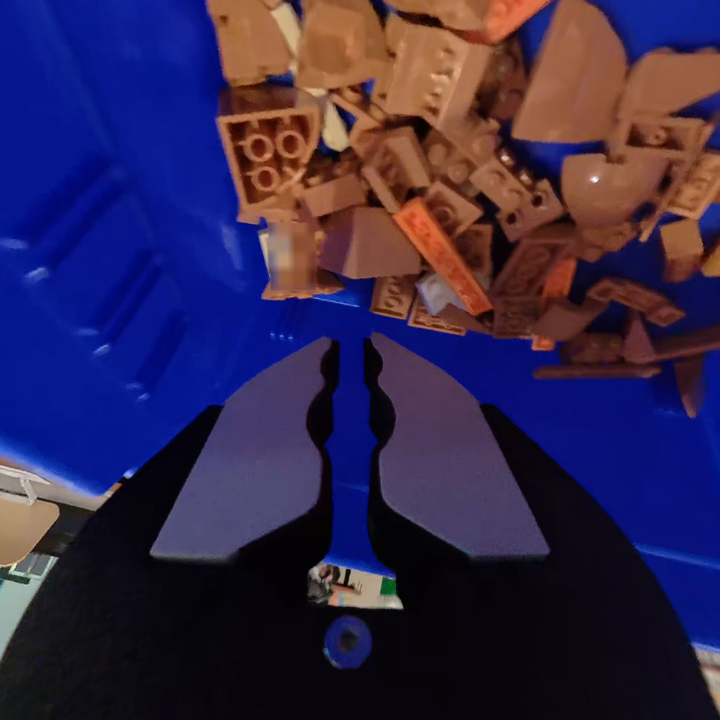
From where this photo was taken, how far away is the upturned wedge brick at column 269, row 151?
0.104 metres or so.
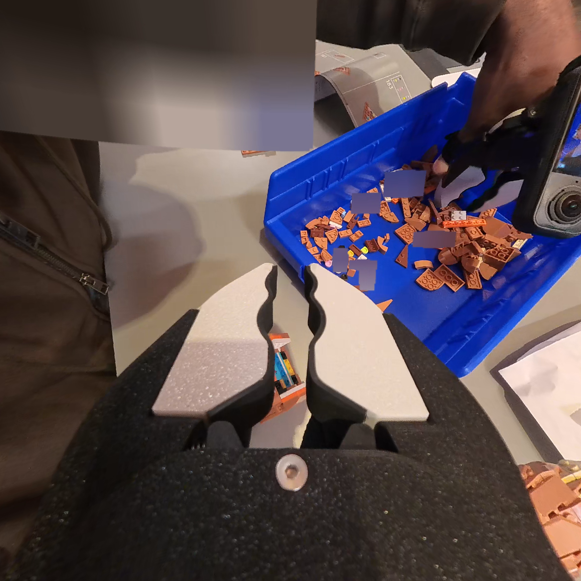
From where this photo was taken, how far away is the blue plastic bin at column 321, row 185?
0.289 metres or so.
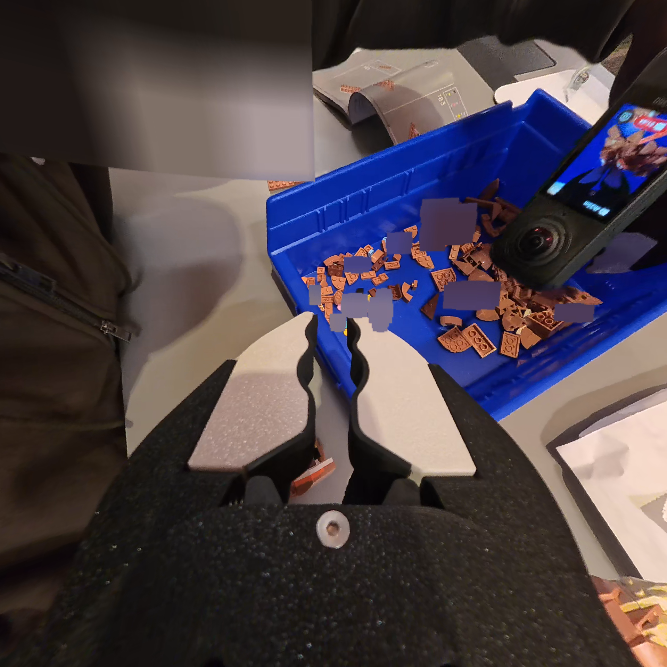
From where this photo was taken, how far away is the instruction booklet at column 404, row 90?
0.352 metres or so.
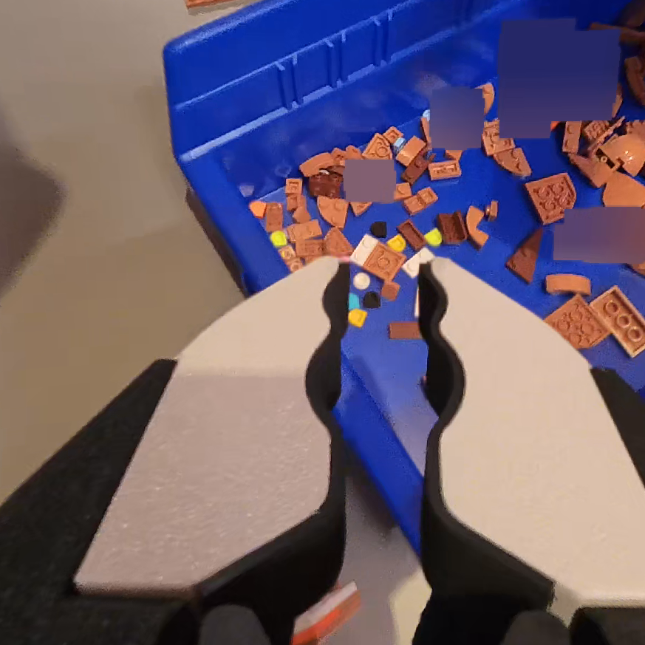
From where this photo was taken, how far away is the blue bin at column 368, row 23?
0.246 metres or so.
